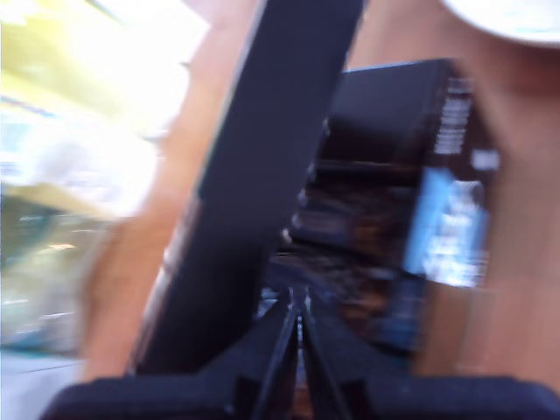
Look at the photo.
* **distance from camera to the spot at pixel (39, 125):** 0.36 m
* **distance from camera to the black lid at (272, 157):** 0.11 m
* **distance from camera to the spot at pixel (214, 42):** 0.45 m
* **distance from camera to the spot at pixel (203, 149):** 0.41 m
* **distance from camera to the spot at pixel (408, 163):** 0.17 m
